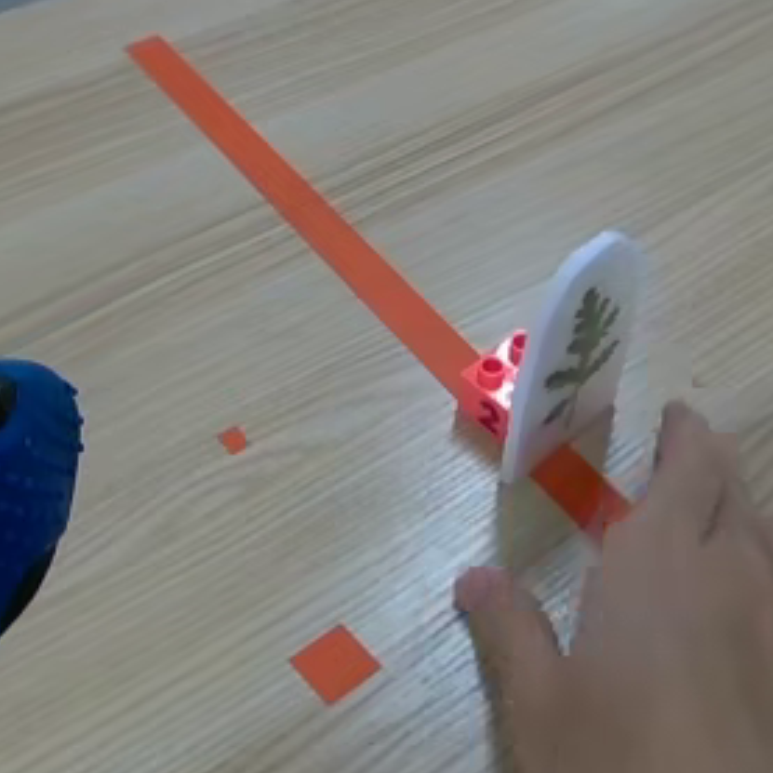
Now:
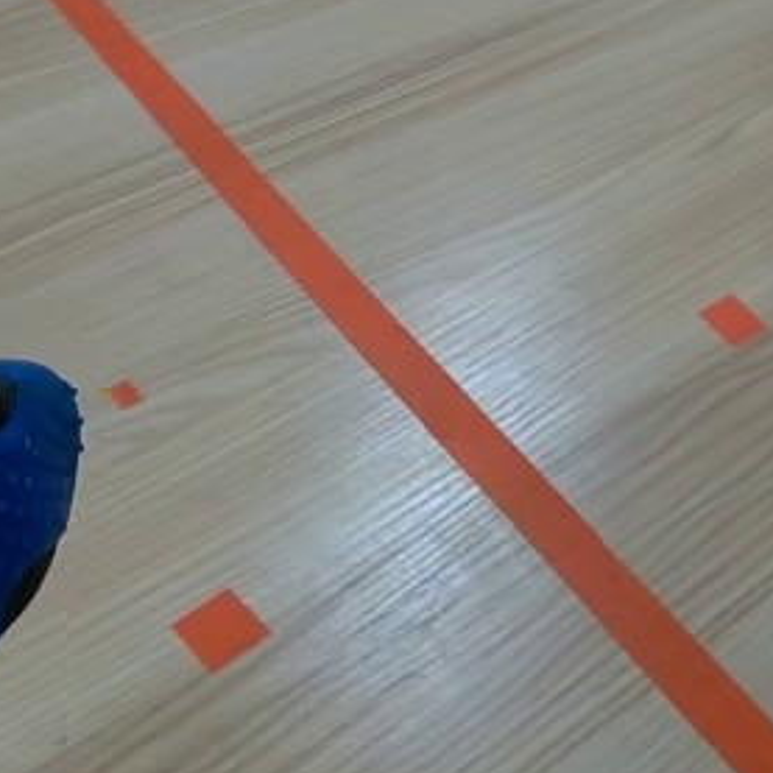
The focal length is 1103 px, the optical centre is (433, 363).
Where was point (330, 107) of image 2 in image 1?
[412, 158]
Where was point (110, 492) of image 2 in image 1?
[223, 533]
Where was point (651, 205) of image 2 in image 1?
[728, 242]
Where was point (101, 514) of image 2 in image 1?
[216, 555]
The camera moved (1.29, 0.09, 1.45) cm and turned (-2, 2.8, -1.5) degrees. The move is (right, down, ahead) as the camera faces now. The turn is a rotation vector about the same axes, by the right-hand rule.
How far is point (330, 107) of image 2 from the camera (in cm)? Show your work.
Match in image 1: (412, 158)
Lens distortion: small
Without the rotation = (412, 158) rotated by (2, -2.8, 1.5) degrees = (364, 116)
Shift in x = 364 − 330 = 34 px
Pixels from centre = 364 − 433 = -69 px
Depth = (focal length × move right − pixels from centre × move ahead) ÷ shift = (1103 × 1.29 − (-69) × 1.45) ÷ 34 = (1422.87 − (-100.05)) ÷ 34 = 1522.92 ÷ 34 = 44.8 cm
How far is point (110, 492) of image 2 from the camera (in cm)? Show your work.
Match in image 1: (223, 533)
Lens distortion: small
Without the rotation = (223, 533) rotated by (2, -2.8, 1.5) degrees = (164, 489)
Shift in x = 164 − 110 = 54 px
Pixels from centre = 164 − 433 = -269 px
Depth = (focal length × move right − pixels from centre × move ahead) ÷ shift = (1103 × 1.29 − (-269) × 1.45) ÷ 54 = (1422.87 − (-390.05)) ÷ 54 = 1812.92 ÷ 54 = 33.6 cm
